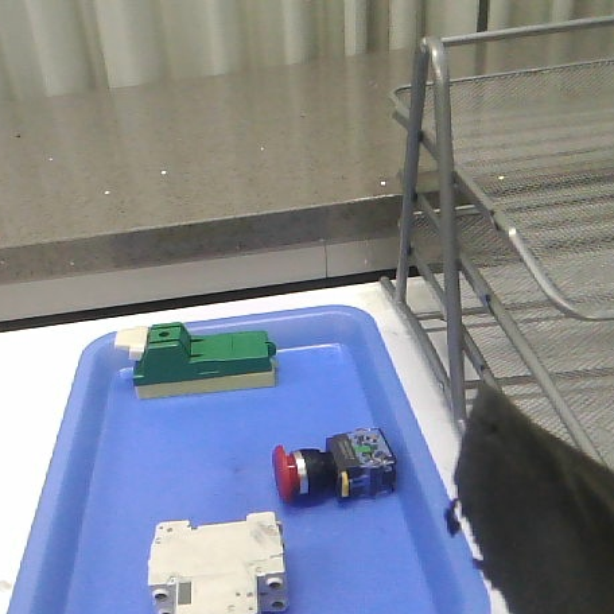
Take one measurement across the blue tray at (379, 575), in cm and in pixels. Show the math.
True size ≈ 25.7 cm
Edge pixels: (47, 476), (438, 476)
Size in the image = 438 - 47 = 391 px
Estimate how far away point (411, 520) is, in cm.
41.1
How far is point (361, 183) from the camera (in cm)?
66.3
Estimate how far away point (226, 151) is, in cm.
80.3
